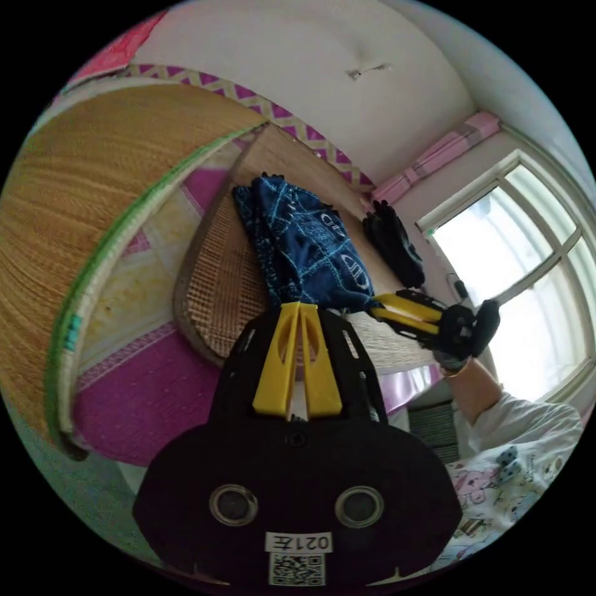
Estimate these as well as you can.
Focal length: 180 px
point (386, 196) z distance from camera: 1.6m.
lens-to-point (451, 244) distance: 1.3m.
point (351, 179) camera depth: 1.8m.
point (382, 273) observed depth: 0.6m.
more distant: point (211, 323) or point (378, 191): Point (378, 191).
Euclidean point (382, 273)–point (208, 430): 0.7m.
straight-line distance point (378, 191) to point (451, 244): 1.0m.
point (351, 179) ↔ point (211, 323) distance: 2.2m.
